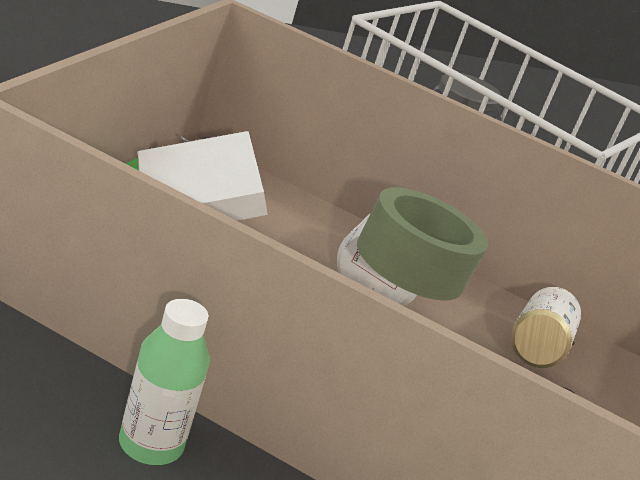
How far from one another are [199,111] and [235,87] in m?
0.05

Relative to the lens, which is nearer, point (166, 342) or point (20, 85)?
point (166, 342)

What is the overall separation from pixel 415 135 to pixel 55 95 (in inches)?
15.04

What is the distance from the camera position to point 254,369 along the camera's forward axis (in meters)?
0.77

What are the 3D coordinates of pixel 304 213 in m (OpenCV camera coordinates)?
(-0.017, -0.029, 1.109)

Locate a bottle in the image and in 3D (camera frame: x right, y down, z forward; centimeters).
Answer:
(166, 385), at (-10.6, 10.0, 70.8)

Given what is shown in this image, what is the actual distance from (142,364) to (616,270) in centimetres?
53.4

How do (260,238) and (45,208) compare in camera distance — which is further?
(45,208)

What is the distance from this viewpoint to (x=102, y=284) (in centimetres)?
79.8

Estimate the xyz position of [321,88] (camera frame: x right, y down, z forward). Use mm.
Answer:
(2, -162, 1094)

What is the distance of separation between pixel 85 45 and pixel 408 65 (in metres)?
0.52

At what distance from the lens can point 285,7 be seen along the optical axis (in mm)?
3227

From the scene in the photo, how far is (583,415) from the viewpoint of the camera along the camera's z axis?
2.183 ft

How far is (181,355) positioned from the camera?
70.3 centimetres

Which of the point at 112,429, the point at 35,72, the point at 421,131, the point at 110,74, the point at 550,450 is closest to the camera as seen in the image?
the point at 550,450

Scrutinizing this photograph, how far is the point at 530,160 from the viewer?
1.03 m

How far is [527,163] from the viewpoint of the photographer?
1.03 m

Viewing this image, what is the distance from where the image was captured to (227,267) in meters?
0.74
